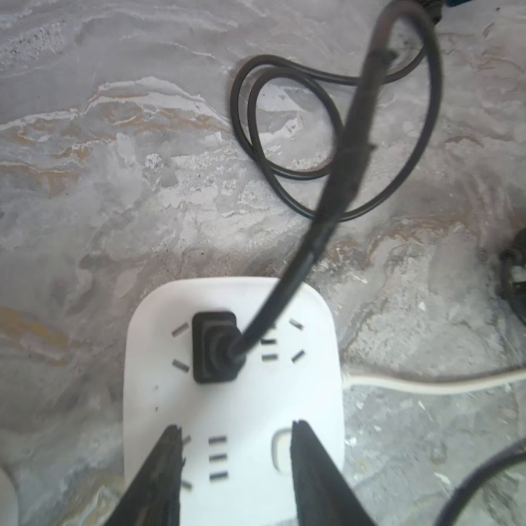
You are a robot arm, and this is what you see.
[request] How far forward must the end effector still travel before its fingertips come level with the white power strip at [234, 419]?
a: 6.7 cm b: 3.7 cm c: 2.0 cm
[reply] c
